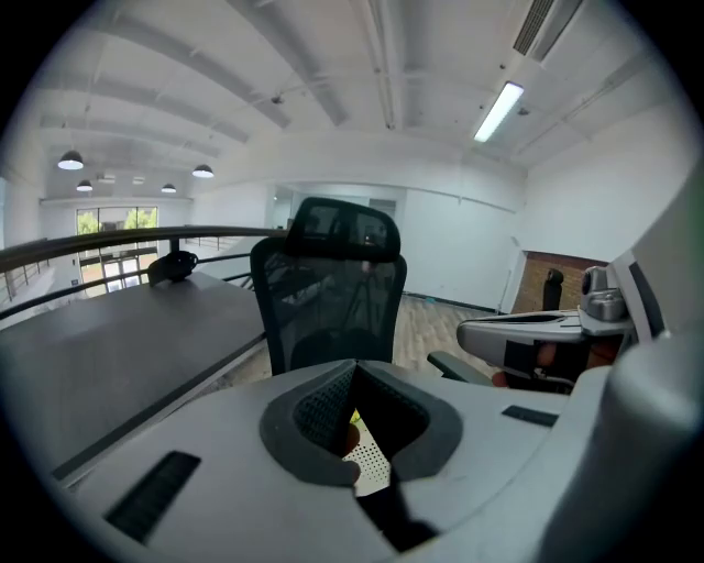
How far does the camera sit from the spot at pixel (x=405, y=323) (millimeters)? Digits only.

2159

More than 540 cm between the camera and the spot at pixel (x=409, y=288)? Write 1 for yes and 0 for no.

0

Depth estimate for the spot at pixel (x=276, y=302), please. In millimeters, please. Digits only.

432

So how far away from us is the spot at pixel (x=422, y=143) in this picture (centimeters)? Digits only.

262.5

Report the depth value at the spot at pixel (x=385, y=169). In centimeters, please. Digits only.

292.8

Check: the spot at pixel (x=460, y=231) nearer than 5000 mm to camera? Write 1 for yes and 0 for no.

1

